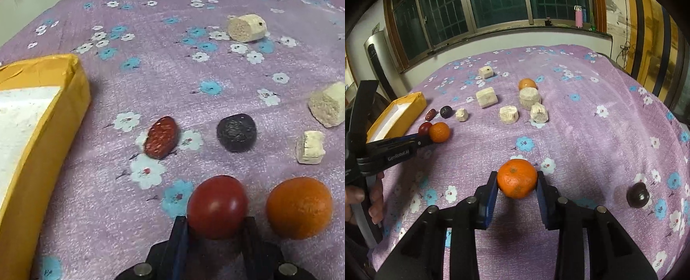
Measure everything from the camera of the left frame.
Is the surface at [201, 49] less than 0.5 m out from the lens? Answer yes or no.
yes
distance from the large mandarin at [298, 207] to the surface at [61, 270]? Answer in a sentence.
The actual distance between the large mandarin at [298, 207] and the surface at [61, 270] is close to 0.13 m.
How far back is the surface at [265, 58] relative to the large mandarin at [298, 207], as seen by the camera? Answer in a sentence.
Measured from the camera, the surface at [265, 58] sits behind the large mandarin at [298, 207] by 0.13 m.
